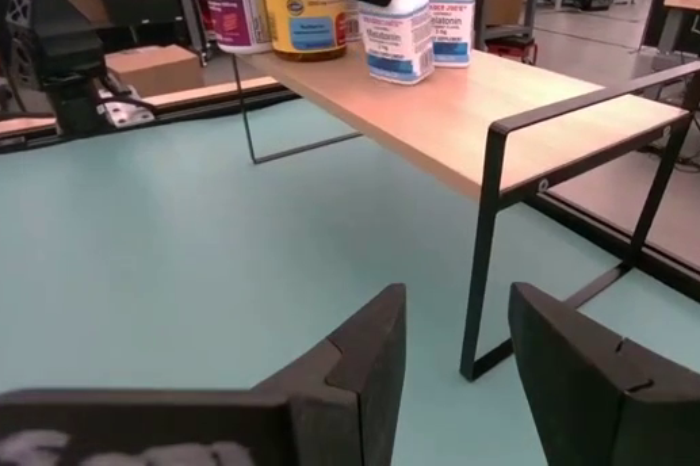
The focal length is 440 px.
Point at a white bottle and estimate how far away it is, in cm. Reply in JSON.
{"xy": [396, 25], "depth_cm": 31.7}
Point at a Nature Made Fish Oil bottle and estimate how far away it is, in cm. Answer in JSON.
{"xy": [306, 11], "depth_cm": 36.4}
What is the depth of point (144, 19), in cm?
303.6
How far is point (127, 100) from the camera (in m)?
0.636
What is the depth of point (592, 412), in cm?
6.6
